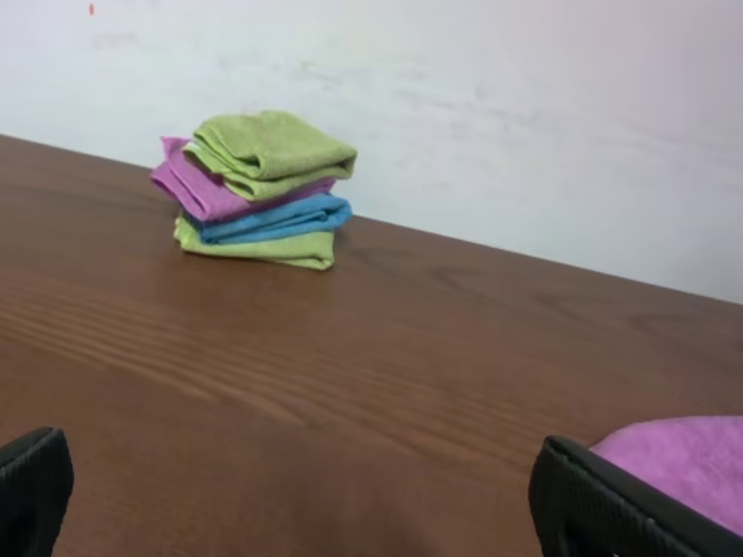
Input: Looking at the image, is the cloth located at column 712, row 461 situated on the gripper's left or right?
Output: Right.
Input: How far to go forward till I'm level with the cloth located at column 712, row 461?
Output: 18.2 cm.
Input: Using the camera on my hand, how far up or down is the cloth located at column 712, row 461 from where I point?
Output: 19.1 cm down.
